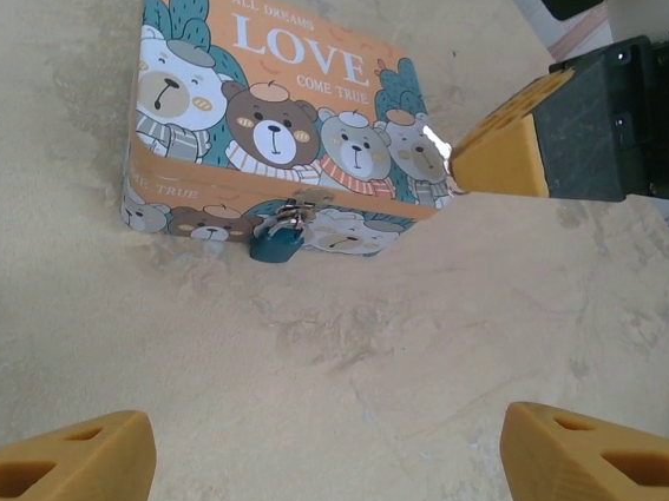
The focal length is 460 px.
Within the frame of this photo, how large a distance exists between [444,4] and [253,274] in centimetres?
45.2

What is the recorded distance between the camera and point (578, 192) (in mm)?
197

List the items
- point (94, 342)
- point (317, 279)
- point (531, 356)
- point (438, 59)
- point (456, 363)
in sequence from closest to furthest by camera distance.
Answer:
1. point (94, 342)
2. point (317, 279)
3. point (456, 363)
4. point (531, 356)
5. point (438, 59)

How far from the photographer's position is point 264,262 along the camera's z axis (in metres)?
0.277

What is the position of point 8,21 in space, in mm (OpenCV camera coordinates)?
(-191, -135, 264)

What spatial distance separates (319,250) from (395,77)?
122mm

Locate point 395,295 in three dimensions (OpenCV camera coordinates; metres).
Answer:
(0.042, 0.031, 0.316)

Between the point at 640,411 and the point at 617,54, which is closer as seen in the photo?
the point at 617,54

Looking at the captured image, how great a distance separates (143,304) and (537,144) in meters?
0.198

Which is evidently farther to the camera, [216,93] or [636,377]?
[636,377]

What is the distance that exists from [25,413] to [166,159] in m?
0.123

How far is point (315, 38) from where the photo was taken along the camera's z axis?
27.5 cm

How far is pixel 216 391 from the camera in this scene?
0.230 metres

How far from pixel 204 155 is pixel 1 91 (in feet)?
0.456

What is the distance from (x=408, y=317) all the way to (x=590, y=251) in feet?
0.852

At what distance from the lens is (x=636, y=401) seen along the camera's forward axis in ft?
1.298

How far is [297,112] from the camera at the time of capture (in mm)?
241

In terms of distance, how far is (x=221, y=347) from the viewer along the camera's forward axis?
0.241 meters

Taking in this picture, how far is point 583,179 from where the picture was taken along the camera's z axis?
19.6 centimetres

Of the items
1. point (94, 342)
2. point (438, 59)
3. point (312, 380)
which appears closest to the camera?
point (94, 342)

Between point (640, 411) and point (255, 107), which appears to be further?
point (640, 411)

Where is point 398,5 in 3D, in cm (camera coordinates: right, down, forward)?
(6.8, -26.3, 49.7)

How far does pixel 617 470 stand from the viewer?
64 mm
